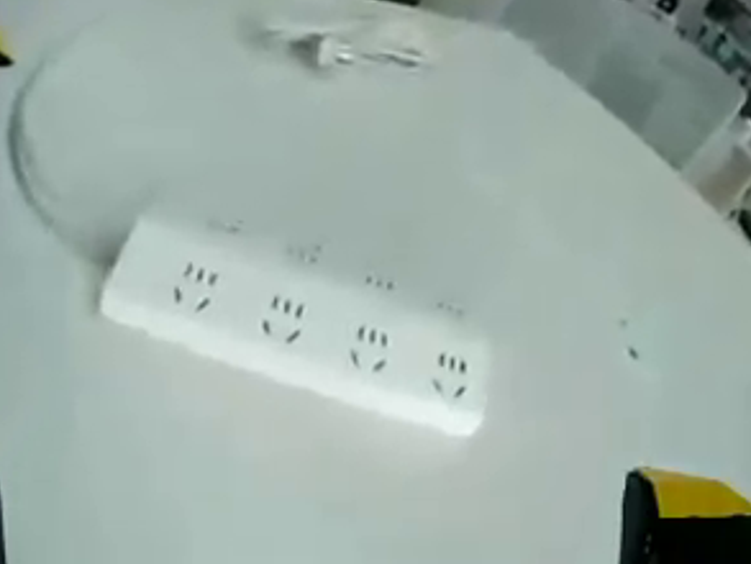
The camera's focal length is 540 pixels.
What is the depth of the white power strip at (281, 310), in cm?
27.3
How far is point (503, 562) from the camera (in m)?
0.22
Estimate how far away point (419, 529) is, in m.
0.22
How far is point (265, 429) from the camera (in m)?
0.24
